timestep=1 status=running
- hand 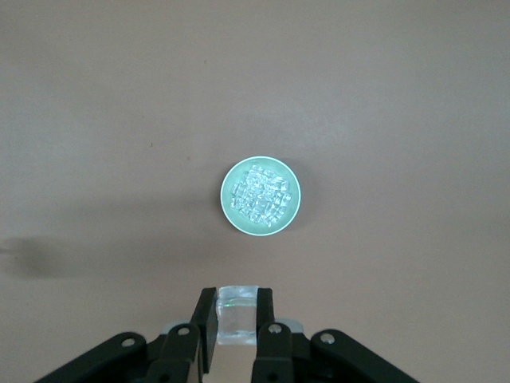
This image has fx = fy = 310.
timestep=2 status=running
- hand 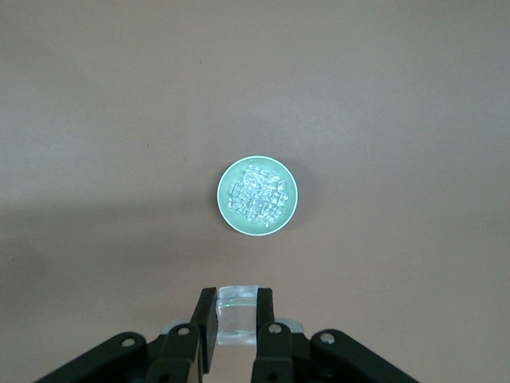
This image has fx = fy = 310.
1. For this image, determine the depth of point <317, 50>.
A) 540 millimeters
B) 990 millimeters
A)
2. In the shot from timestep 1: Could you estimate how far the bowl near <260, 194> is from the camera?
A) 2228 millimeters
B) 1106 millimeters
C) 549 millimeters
C)
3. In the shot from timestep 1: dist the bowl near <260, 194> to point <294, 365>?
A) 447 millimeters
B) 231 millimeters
A)
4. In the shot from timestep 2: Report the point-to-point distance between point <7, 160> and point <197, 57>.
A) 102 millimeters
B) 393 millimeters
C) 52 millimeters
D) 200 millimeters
B)
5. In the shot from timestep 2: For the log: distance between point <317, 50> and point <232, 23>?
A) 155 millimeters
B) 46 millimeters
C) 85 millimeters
A)
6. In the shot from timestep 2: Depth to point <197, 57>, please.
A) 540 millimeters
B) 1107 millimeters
A)
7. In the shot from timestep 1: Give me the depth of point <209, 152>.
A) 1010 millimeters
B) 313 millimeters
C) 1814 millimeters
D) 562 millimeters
D)
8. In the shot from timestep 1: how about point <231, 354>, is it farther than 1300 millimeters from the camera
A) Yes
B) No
B)
